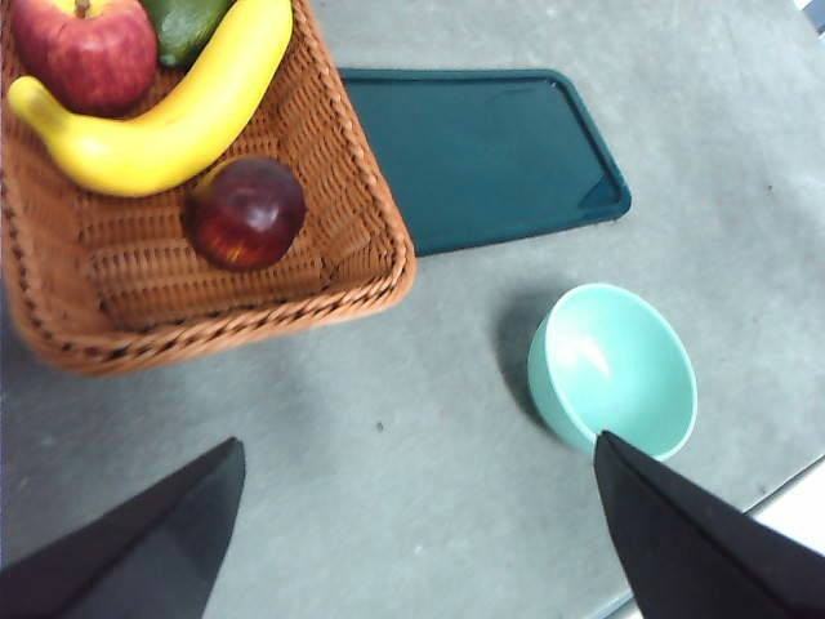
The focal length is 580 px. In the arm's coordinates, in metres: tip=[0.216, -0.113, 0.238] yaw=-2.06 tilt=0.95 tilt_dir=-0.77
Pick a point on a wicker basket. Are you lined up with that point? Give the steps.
Wicker basket: pixel (355, 277)
Spot straight below the gripper: (268, 573)
Error right in the picture ~ 0.023 m
Error up in the picture ~ 0.159 m
Picture right, in the arm's axes = (cos(yaw), sin(yaw)) = (cos(-2.06), sin(-2.06)) = (-0.470, -0.883)
Picture up, in the arm's axes = (-sin(yaw), cos(yaw)) = (0.883, -0.470)
Move = error right * picture right + error up * picture up = 0.023 * (-0.470, -0.883) + 0.159 * (0.883, -0.470) = (0.130, -0.095) m
Target = tip + move = (0.216, -0.113) + (0.130, -0.095) = (0.346, -0.208) m
Length of the move = sqrt(0.130**2 + (-0.095)**2) = 0.161 m
Lined up (within 0.02 m)? 0.161 >= 0.02, so no
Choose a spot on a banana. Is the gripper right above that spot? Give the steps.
Banana: pixel (181, 108)
Spot straight below the gripper: (268, 573)
Error right in the picture ~ -0.089 m
Error up in the picture ~ 0.228 m
Picture right, in the arm's axes = (cos(yaw), sin(yaw)) = (cos(-2.06), sin(-2.06)) = (-0.470, -0.883)
Picture up, in the arm's axes = (-sin(yaw), cos(yaw)) = (0.883, -0.470)
Move = error right * picture right + error up * picture up = -0.089 * (-0.470, -0.883) + 0.228 * (0.883, -0.470) = (0.243, -0.029) m
Target = tip + move = (0.216, -0.113) + (0.243, -0.029) = (0.459, -0.142) m
Length of the move = sqrt(0.243**2 + (-0.029)**2) = 0.245 m
Lined up (within 0.02 m)? 0.245 >= 0.02, so no
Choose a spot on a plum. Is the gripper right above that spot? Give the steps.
Plum: pixel (245, 210)
Spot straight below the gripper: (268, 573)
Error right in the picture ~ -0.045 m
Error up in the picture ~ 0.161 m
Picture right, in the arm's axes = (cos(yaw), sin(yaw)) = (cos(-2.06), sin(-2.06)) = (-0.470, -0.883)
Picture up, in the arm's axes = (-sin(yaw), cos(yaw)) = (0.883, -0.470)
Move = error right * picture right + error up * picture up = -0.045 * (-0.470, -0.883) + 0.161 * (0.883, -0.470) = (0.163, -0.036) m
Target = tip + move = (0.216, -0.113) + (0.163, -0.036) = (0.379, -0.149) m
Length of the move = sqrt(0.163**2 + (-0.036)**2) = 0.167 m
Lined up (within 0.02 m)? 0.167 >= 0.02, so no
